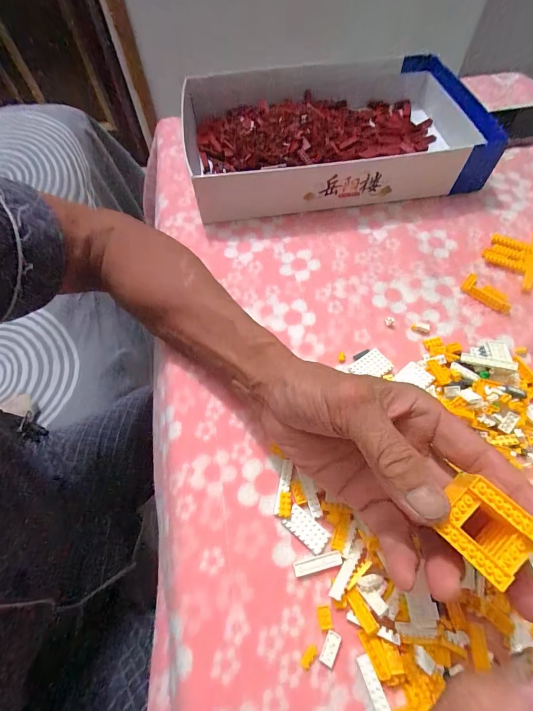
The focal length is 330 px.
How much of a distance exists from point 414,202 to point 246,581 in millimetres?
428

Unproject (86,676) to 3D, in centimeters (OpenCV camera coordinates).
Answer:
(-17.6, 31.3, 31.8)

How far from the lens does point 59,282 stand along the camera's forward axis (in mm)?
267

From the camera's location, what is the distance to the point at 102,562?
388 millimetres

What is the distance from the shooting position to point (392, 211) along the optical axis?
1.288 feet

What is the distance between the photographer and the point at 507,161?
436 mm

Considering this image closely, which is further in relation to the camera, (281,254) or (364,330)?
(281,254)

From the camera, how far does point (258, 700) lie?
19.0 cm

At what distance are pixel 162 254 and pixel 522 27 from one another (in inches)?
28.72

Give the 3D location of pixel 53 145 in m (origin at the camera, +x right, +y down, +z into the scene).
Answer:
(-0.435, -0.428, 0.664)

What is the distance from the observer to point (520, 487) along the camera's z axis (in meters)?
0.162

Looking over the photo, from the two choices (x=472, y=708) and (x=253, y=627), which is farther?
(x=253, y=627)

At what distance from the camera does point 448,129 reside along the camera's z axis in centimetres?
53.5

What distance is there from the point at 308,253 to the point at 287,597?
0.309 m

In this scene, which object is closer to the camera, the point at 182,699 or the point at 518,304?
the point at 182,699

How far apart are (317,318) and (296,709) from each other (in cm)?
27.6

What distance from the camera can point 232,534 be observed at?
0.231 meters

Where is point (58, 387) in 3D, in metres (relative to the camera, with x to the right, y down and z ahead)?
(-0.385, 0.060, 0.604)

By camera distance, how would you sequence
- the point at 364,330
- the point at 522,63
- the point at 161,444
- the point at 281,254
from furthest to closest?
the point at 522,63, the point at 281,254, the point at 364,330, the point at 161,444

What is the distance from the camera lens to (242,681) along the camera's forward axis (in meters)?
0.194

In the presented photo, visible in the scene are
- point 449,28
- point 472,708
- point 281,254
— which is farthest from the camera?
point 449,28

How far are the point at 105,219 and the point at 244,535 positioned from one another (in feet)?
0.957

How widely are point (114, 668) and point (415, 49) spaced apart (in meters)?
0.861
